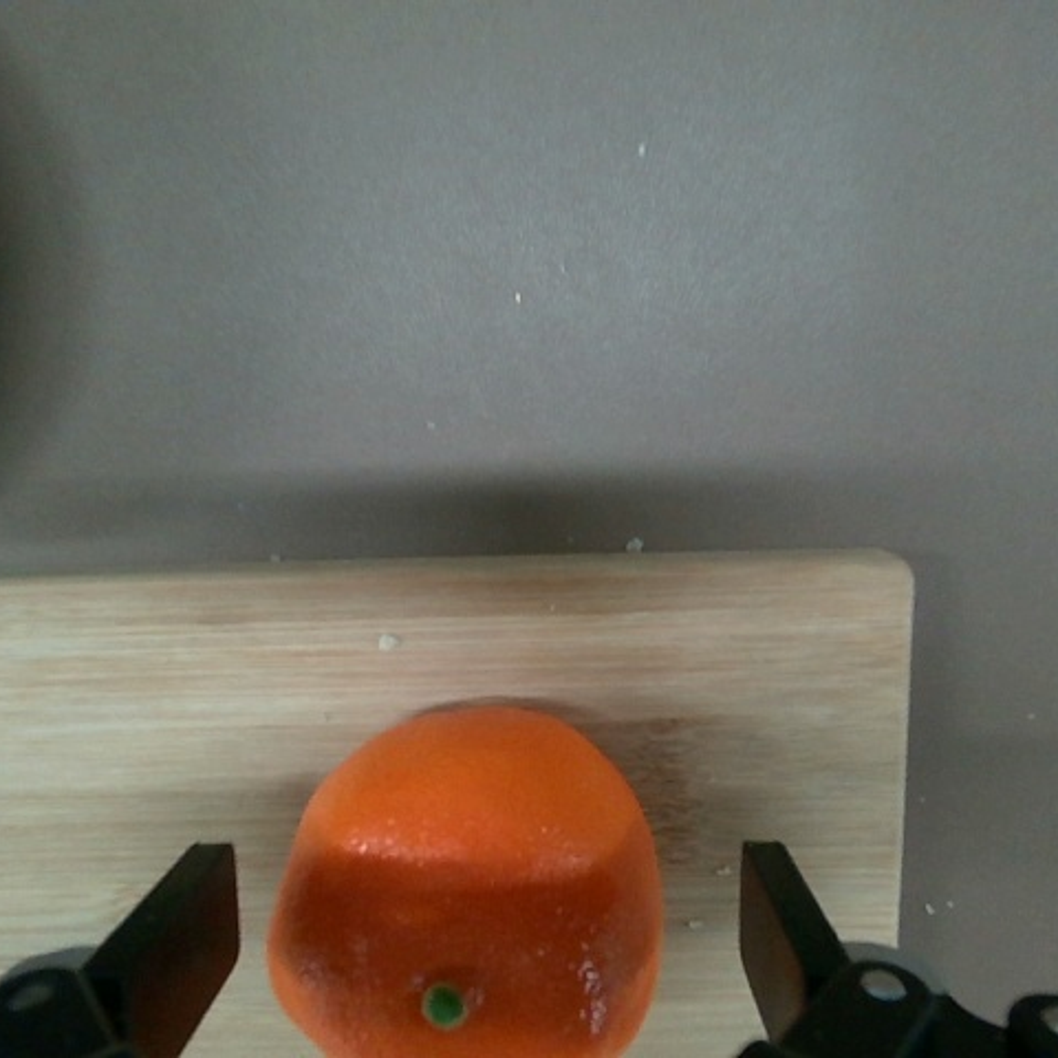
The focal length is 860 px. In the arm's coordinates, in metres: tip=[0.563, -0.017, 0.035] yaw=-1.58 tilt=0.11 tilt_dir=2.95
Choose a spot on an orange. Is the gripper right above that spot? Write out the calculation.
Orange: at (472, 909)
Going straight down, the gripper lands at: (491, 861)
Error right in the image ≈ -0.001 m
Error up in the image ≈ 0.007 m, after correcting for the viewing angle (in raw pixels, the point is below the landing spot)
Image right, in the arm's axes = (cos(yaw), sin(yaw)) = (cos(-1.58), sin(-1.58)) = (-0.009, -1.000)
Image up, in the arm's axes = (-sin(yaw), cos(yaw)) = (1.000, -0.009)
Move = error right × image right + error up × image up = -0.001 × (-0.009, -1.000) + 0.007 × (1.000, -0.009) = (0.007, 0.001) m
New position = tip + move = (0.563, -0.017) + (0.007, 0.001) = (0.570, -0.016) m
Distance to move = √(0.007² + 0.001²) = 0.007 m
Lined up (within 0.02 m)? 0.007 < 0.02, so yes
